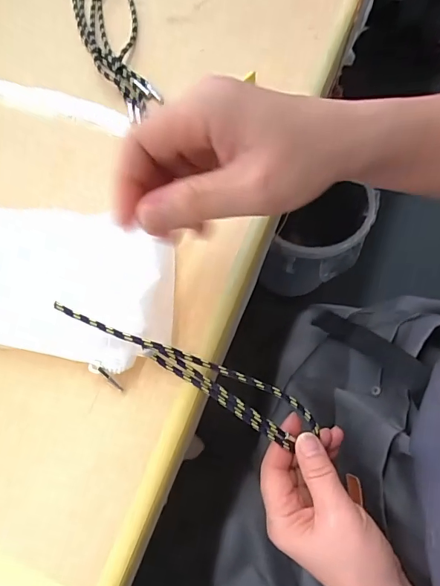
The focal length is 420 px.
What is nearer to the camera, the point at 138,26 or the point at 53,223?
the point at 53,223

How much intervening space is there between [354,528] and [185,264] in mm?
216

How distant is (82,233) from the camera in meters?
0.331

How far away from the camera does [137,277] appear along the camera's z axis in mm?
312

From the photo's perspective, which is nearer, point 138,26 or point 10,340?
point 10,340

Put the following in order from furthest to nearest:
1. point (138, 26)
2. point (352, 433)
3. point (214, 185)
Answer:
point (138, 26) > point (352, 433) > point (214, 185)

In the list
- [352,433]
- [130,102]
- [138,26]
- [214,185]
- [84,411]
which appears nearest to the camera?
[214,185]

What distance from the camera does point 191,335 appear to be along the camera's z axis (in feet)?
1.035

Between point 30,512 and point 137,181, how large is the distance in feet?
0.725

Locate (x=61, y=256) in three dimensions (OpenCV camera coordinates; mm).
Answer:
(-120, -27, 320)

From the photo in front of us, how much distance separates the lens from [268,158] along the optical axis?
8.93 inches

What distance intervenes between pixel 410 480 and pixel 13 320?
0.331 metres

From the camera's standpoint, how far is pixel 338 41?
0.471 meters

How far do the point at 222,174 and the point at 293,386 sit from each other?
270mm

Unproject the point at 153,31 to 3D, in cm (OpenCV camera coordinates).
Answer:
(-7.2, -26.6, 48.4)

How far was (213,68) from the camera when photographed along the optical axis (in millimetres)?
470

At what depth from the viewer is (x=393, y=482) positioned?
0.334 meters

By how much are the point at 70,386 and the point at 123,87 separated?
297 millimetres

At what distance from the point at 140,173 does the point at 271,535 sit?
24.9 cm

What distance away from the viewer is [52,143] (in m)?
0.418

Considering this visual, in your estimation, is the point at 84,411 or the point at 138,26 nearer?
the point at 84,411

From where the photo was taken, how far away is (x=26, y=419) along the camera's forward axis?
28.8 cm

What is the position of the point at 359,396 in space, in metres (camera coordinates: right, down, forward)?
(0.127, 0.096, 0.388)
